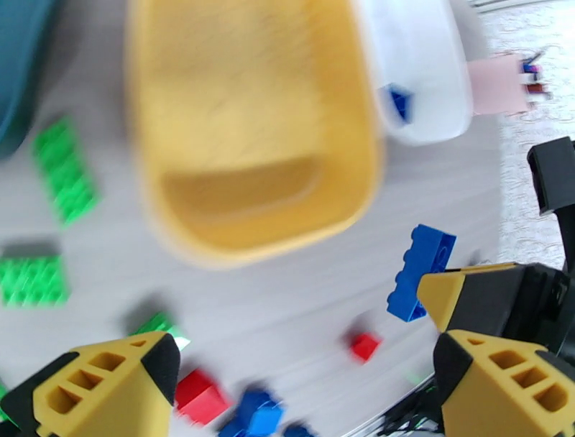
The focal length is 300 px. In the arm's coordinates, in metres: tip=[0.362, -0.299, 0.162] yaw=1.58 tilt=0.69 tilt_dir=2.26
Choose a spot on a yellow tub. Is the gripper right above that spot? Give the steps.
Yellow tub: pixel (254, 131)
Where the gripper would land: (189, 265)
Gap right in the image ≈ 0.050 m
Gap up in the image ≈ 0.102 m
Image right, in the arm's axes = (cos(yaw), sin(yaw)) = (cos(1.58), sin(1.58)) = (-0.009, 1.000)
Image up, in the arm's axes = (-sin(yaw), cos(yaw)) = (-1.000, -0.009)
Move = gap right × image right + gap up × image up = 0.050 × (-0.009, 1.000) + 0.102 × (-1.000, -0.009) = (-0.102, 0.049) m
Goal = tip + move = (0.362, -0.299) + (-0.102, 0.049) = (0.260, -0.250) m
Distance to move = √((-0.102)² + 0.049²) = 0.113 m
Lined up (within 0.02 m)? 0.113 ≥ 0.02, so no
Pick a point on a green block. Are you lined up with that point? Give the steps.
Green block: pixel (70, 187)
Where the gripper would land: (189, 265)
Gap right in the image ≈ -0.087 m
Gap up in the image ≈ 0.059 m
Image right, in the arm's axes = (cos(yaw), sin(yaw)) = (cos(1.58), sin(1.58)) = (-0.009, 1.000)
Image up, in the arm's axes = (-sin(yaw), cos(yaw)) = (-1.000, -0.009)
Move = gap right × image right + gap up × image up = -0.087 × (-0.009, 1.000) + 0.059 × (-1.000, -0.009) = (-0.058, -0.088) m
Goal = tip + move = (0.362, -0.299) + (-0.058, -0.088) = (0.304, -0.387) m
Distance to move = √((-0.058)² + (-0.088)²) = 0.105 m
Lined up (within 0.02 m)? 0.105 ≥ 0.02, so no
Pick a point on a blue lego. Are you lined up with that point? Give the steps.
Blue lego: pixel (428, 255)
Where the gripper would land: (189, 265)
Gap right in the image ≈ 0.120 m
Gap up in the image ≈ 0.015 m
Image right, in the arm's axes = (cos(yaw), sin(yaw)) = (cos(1.58), sin(1.58)) = (-0.009, 1.000)
Image up, in the arm's axes = (-sin(yaw), cos(yaw)) = (-1.000, -0.009)
Move = gap right × image right + gap up × image up = 0.120 × (-0.009, 1.000) + 0.015 × (-1.000, -0.009) = (-0.016, 0.120) m
Goal = tip + move = (0.362, -0.299) + (-0.016, 0.120) = (0.346, -0.179) m
Distance to move = √((-0.016)² + 0.120²) = 0.121 m
Lined up (within 0.02 m)? 0.121 ≥ 0.02, so no
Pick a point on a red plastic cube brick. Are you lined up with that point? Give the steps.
Red plastic cube brick: pixel (200, 401)
Where the gripper would land: (189, 265)
Gap right in the image ≈ -0.011 m, after correcting for the viewing angle (in raw pixels, the point is right of the landing spot)
Gap up in the image ≈ -0.109 m
Image right, in the arm's axes = (cos(yaw), sin(yaw)) = (cos(1.58), sin(1.58)) = (-0.009, 1.000)
Image up, in the arm's axes = (-sin(yaw), cos(yaw)) = (-1.000, -0.009)
Move = gap right × image right + gap up × image up = -0.011 × (-0.009, 1.000) + (-0.109) × (-1.000, -0.009) = (0.109, -0.010) m
Goal = tip + move = (0.362, -0.299) + (0.109, -0.010) = (0.471, -0.309) m
Distance to move = √(0.109² + (-0.010)²) = 0.109 m
Lined up (within 0.02 m)? 0.109 ≥ 0.02, so no
